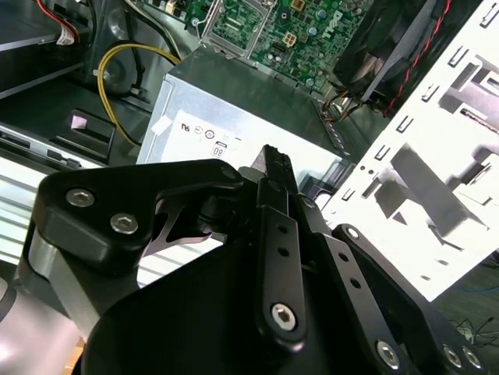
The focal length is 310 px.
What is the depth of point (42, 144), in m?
0.213
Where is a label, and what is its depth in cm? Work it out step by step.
Position in the image: (195, 140)
Opposite edges: (169, 136), (242, 142)
Size in the image = √((242 - 169)² + (142 - 136)²) = 73 px
Actual size ≈ 5.1 cm
Distance = focal length · actual size / size in the image = 310 · 5.1 / 73 = 21.7 cm
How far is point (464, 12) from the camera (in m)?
0.164
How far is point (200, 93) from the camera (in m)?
0.199
